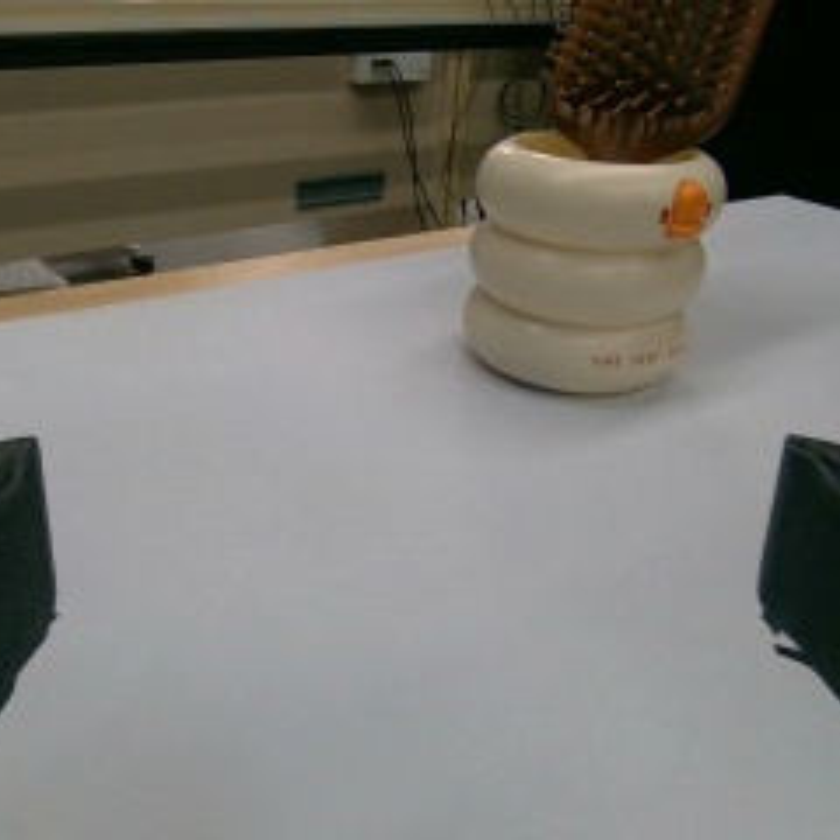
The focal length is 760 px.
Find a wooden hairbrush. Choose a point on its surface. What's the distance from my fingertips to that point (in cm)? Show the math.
Where the fingertips would meet: at (391, 463), depth ≈ 11.2 cm
Wooden hairbrush: at (652, 57), depth ≈ 31.6 cm
Ahead = object depth - fingertip depth = 31.6 - 11.2 = 20.4 cm
Right of the fingertips ≈ 12.9 cm
Down from the fingertips ≈ -15.8 cm
Distance = √(ahead² + right² + down²) = √(20.4² + 12.9² + (-15.8)²) = 28.8 cm
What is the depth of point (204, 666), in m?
0.204
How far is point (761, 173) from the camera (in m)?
1.044
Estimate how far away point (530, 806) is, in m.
0.170
